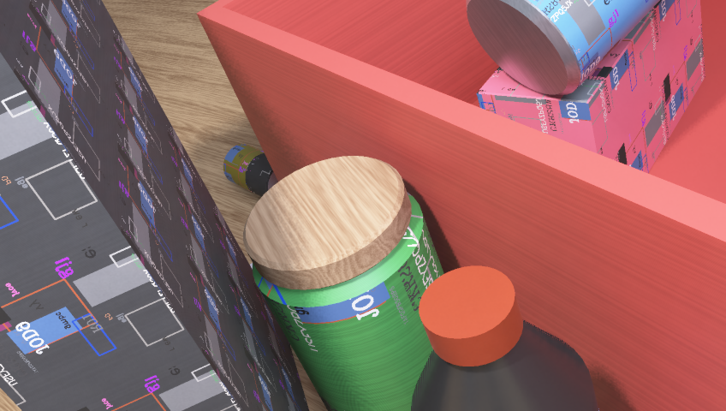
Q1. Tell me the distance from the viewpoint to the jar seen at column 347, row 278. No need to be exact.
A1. around 316 mm

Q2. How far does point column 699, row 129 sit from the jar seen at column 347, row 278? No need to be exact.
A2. around 305 mm

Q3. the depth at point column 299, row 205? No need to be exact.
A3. around 344 mm

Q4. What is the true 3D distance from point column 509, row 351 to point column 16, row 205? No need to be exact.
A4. around 147 mm

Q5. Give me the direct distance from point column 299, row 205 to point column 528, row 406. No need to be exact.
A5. around 143 mm

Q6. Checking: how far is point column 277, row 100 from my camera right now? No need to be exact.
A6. around 450 mm

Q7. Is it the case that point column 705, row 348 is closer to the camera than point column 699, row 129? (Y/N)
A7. Y

